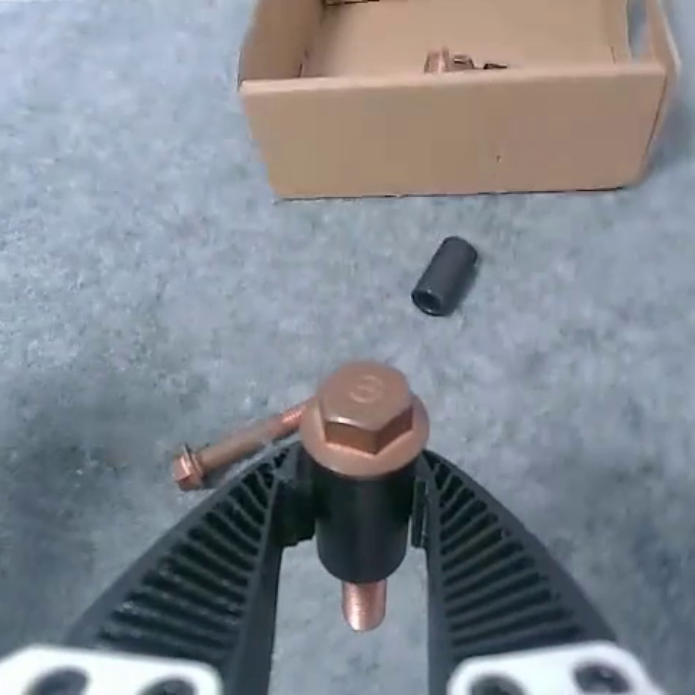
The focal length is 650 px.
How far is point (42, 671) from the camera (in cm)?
7.1
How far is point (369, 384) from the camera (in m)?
0.118
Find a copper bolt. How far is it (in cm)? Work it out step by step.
Position in the image: (193, 464)
Opposite edges: (174, 477), (302, 402)
Size in the image = sqrt((302 - 174)**2 + (477 - 402)**2) = 148 px
Real size ~ 5.7 cm
Distance from the camera = focal length * real size / size in the image = 650 * 5.7 / 148 = 25.0 cm
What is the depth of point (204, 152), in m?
0.376
